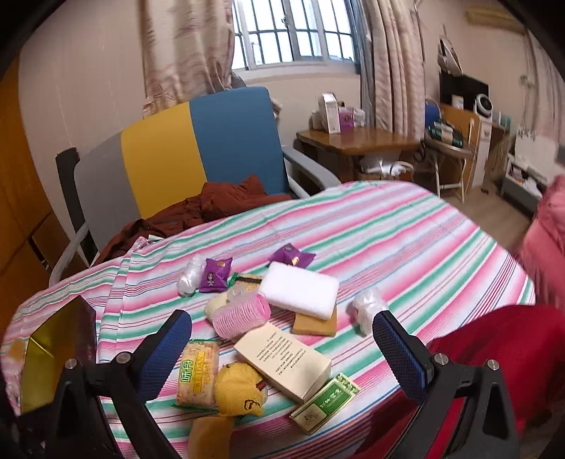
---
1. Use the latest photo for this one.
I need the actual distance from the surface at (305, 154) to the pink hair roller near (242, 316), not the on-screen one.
about 125 cm
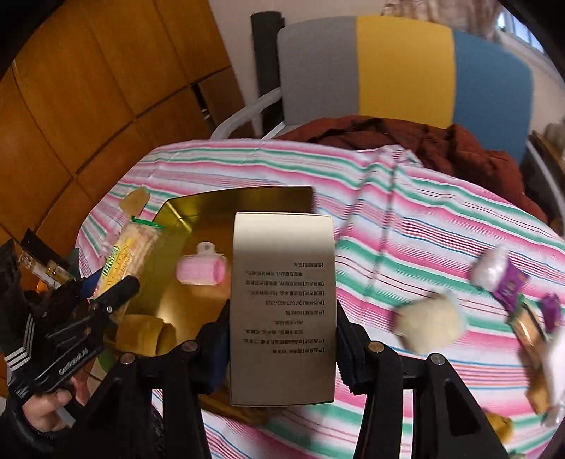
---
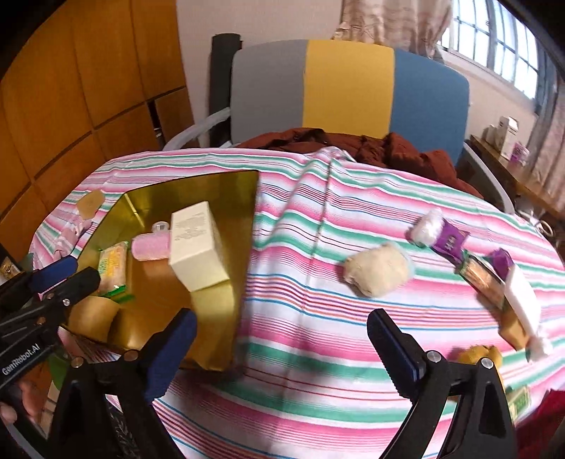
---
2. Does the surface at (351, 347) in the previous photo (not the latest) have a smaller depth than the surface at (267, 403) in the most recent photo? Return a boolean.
true
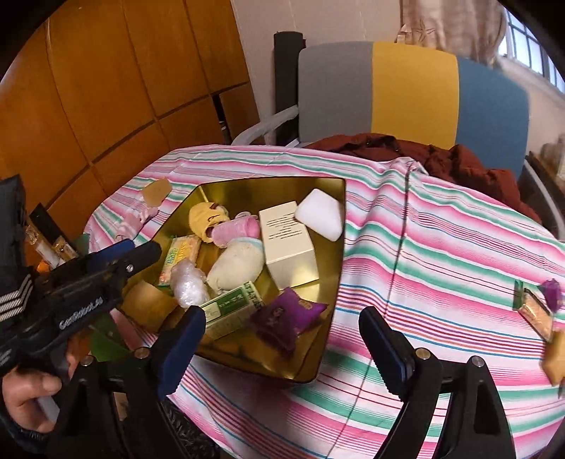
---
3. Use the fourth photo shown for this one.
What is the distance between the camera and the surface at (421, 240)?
about 27 cm
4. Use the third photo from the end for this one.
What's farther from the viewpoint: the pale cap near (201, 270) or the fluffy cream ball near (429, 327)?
the pale cap
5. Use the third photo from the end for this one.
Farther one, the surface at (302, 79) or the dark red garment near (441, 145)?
the surface at (302, 79)
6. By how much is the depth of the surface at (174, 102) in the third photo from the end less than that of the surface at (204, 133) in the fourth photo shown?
22 cm
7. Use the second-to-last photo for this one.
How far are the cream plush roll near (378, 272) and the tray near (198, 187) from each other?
about 29 cm
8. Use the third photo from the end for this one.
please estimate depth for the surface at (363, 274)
about 24 cm
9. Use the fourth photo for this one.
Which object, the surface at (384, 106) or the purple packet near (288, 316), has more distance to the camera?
the surface at (384, 106)
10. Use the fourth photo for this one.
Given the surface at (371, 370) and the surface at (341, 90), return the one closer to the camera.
the surface at (371, 370)
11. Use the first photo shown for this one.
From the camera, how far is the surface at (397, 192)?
about 53 cm
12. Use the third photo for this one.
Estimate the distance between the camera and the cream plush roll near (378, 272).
about 20 cm
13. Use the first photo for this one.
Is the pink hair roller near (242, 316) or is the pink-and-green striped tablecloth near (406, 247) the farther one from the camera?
the pink-and-green striped tablecloth
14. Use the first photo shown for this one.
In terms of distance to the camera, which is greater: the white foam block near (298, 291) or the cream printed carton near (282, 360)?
the white foam block
